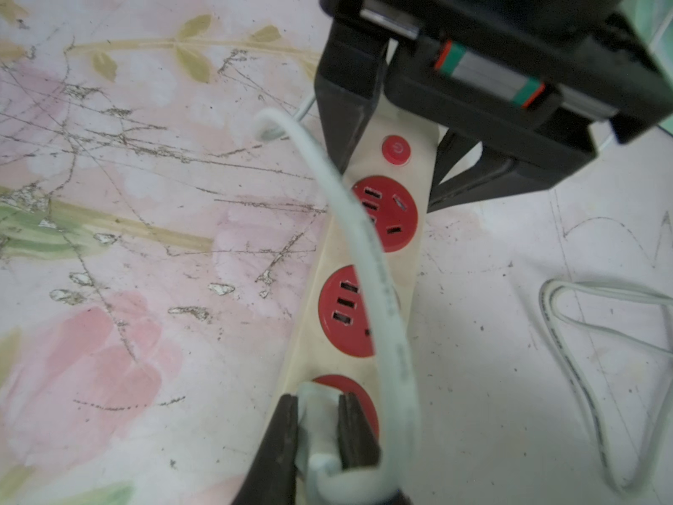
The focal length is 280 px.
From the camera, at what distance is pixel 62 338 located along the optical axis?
0.12 m

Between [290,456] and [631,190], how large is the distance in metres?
0.30

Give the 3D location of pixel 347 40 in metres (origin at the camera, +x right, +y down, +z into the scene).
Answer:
(0.003, -0.068, 0.097)

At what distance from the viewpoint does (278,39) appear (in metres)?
0.19

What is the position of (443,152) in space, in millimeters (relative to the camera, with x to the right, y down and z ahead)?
(57, -51, 158)

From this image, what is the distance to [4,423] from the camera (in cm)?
11.1

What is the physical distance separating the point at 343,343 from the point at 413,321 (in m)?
0.07

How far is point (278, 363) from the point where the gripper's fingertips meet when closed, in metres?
0.05

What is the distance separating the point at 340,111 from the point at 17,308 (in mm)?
167

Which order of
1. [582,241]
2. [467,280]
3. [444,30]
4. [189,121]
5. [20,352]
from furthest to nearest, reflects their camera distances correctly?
[582,241]
[467,280]
[189,121]
[20,352]
[444,30]

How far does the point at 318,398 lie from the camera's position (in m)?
0.09

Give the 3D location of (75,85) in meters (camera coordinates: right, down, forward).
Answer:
(-0.149, -0.089, 0.148)

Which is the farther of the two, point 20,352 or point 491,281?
point 491,281

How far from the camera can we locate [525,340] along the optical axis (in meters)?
0.18

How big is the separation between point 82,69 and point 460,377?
271 millimetres

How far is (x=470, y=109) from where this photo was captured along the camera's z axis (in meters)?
0.09

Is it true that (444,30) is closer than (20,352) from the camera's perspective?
Yes

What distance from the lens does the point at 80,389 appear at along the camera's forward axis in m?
0.12

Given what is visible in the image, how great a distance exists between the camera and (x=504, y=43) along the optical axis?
79mm

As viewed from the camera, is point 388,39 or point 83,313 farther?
point 83,313

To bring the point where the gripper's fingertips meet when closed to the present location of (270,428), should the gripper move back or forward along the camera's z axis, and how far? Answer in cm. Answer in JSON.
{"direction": "back", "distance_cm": 1.9}

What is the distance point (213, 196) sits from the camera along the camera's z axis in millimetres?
154

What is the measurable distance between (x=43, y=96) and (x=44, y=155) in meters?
0.04

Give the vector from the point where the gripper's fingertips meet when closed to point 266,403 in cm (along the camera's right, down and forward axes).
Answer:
(-2.8, 2.0, 4.2)

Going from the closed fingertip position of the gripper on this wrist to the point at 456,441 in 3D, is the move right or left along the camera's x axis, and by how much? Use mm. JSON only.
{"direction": "right", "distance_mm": 70}

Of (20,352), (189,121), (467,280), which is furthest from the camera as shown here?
(467,280)

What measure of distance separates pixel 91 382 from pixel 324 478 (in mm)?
123
